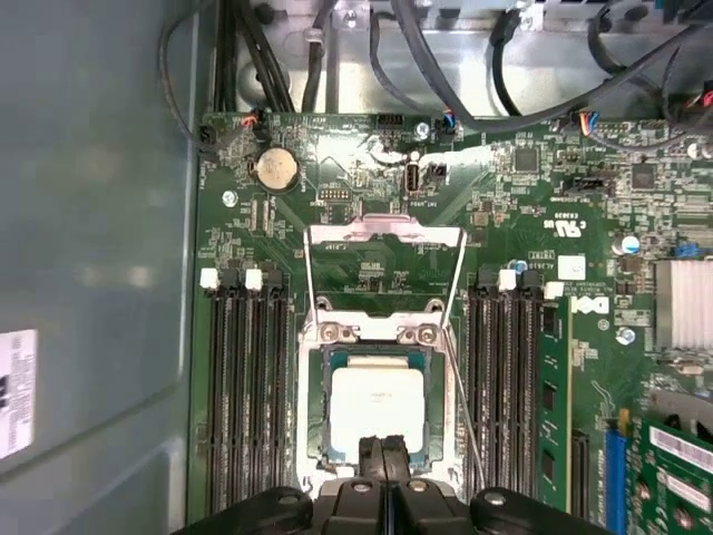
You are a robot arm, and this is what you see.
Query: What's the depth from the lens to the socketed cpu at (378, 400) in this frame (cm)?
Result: 20.5
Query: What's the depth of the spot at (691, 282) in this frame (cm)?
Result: 20.6
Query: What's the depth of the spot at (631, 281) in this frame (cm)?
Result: 21.3
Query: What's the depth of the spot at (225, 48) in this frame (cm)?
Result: 23.6
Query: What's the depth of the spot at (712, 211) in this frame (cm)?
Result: 21.5
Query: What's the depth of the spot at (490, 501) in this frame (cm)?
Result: 10.3
